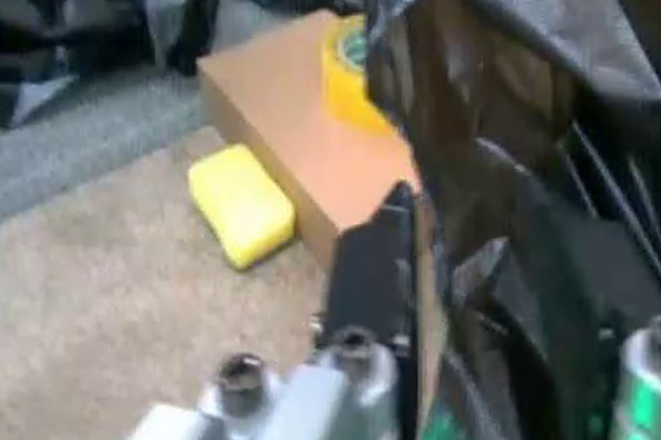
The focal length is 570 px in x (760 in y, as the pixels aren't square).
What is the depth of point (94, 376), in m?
0.464
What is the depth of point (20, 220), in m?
0.562
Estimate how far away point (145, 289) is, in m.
0.523
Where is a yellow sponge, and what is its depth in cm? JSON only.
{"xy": [249, 214], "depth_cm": 55.4}
